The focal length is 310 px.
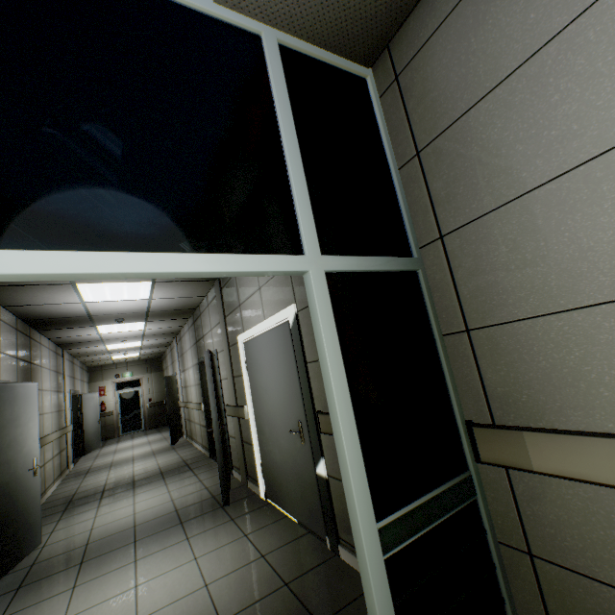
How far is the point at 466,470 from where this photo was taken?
4.88 feet

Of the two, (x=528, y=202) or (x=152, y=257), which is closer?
(x=152, y=257)

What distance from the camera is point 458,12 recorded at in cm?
142

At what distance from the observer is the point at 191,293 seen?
5781 mm

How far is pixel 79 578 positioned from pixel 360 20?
504 centimetres

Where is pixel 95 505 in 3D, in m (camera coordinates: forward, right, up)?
(5.05, -3.48, -3.26)

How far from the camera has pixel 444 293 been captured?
5.19ft

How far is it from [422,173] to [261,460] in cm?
382

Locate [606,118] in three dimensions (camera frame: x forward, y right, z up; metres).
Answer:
(1.02, 0.99, 0.63)

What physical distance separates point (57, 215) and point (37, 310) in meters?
5.61

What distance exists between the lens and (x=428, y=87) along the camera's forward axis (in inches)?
62.2

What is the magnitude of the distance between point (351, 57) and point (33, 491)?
570 centimetres

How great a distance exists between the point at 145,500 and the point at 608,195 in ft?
20.5

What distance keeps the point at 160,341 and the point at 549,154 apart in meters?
11.3

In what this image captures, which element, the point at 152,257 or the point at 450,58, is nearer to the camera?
the point at 152,257

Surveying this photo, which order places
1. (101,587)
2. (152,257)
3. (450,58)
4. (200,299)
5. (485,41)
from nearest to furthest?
(152,257), (485,41), (450,58), (101,587), (200,299)

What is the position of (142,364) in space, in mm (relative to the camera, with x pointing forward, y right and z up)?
(14938, -8006, -2777)

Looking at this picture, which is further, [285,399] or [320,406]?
[285,399]

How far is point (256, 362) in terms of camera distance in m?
3.96

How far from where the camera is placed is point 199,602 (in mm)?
2342

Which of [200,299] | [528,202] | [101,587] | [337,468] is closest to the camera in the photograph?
[528,202]

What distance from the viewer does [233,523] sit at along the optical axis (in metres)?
3.53

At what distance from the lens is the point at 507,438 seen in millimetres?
1319
